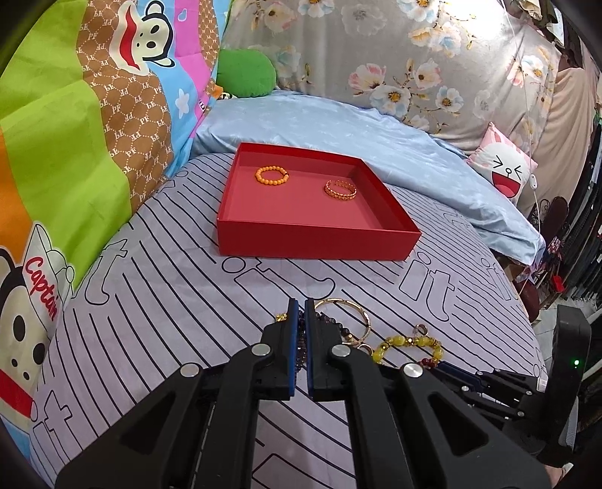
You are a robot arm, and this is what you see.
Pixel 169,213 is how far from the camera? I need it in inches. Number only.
10.6
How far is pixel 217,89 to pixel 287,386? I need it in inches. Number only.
35.3
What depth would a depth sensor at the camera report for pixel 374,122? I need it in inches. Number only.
35.7
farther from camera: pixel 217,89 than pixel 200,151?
Yes
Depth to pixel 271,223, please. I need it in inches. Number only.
8.5
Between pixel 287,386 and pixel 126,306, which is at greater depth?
pixel 126,306
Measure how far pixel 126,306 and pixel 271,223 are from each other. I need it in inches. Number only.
6.4
